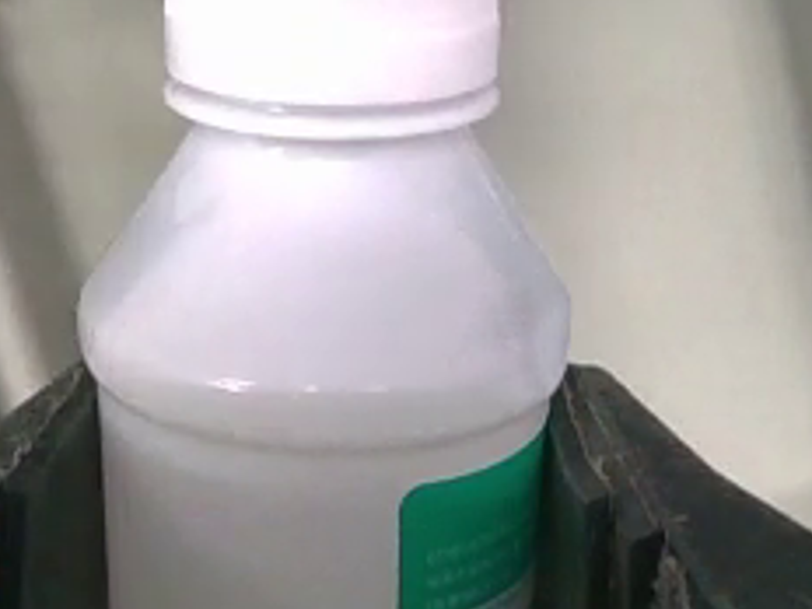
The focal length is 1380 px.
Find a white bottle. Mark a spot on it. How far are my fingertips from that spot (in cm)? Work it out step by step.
Where the fingertips would meet: at (330, 385), depth ≈ 14.9 cm
White bottle: at (327, 313), depth ≈ 11.3 cm
Ahead = object depth - fingertip depth = 11.3 - 14.9 = -3.6 cm
Right of the fingertips ≈ 0.2 cm
Down from the fingertips ≈ -1.0 cm
Total distance = sqrt(ahead^2 + right^2 + down^2) = sqrt((-3.6)^2 + 0.2^2 + (-1.0)^2) = 3.7 cm
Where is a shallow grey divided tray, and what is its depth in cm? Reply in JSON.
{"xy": [694, 138], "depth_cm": 23.9}
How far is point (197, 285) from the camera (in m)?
0.116
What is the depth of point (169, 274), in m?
0.118
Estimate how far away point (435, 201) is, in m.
0.117
